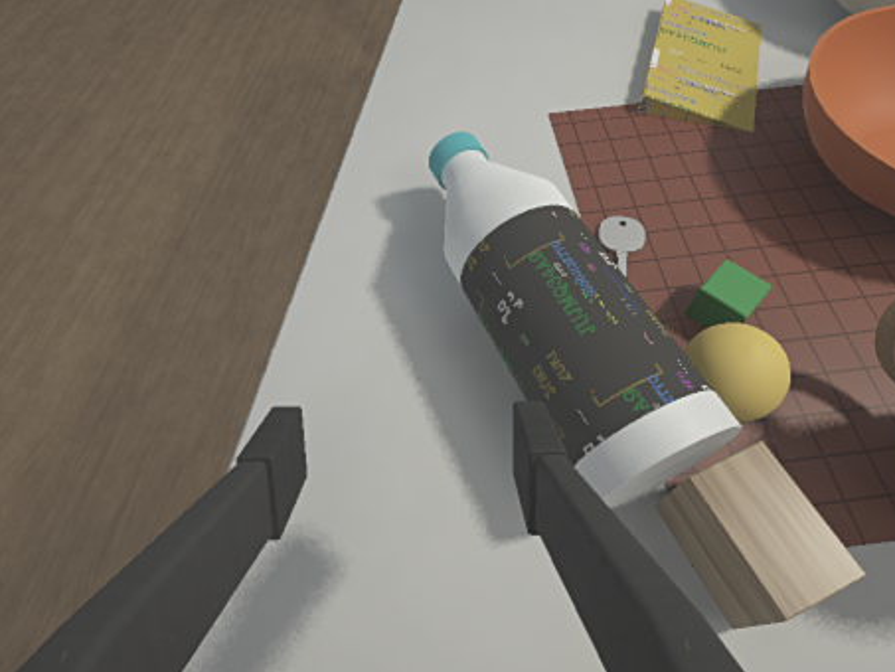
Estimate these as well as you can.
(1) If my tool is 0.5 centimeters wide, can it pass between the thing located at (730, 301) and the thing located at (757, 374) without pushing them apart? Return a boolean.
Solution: true
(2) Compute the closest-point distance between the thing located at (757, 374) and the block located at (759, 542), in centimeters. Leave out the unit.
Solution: 1.8
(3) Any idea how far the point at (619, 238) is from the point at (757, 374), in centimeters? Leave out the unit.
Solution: 11.2
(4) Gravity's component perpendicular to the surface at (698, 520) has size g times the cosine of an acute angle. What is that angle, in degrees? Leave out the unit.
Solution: 90
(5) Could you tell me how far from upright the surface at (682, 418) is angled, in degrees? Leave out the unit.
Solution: 85
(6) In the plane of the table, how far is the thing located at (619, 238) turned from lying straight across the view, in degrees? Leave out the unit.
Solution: 79
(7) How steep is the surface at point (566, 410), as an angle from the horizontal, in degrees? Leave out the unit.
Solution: 58
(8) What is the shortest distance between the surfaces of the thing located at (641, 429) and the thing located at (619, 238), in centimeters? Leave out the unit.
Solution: 2.0
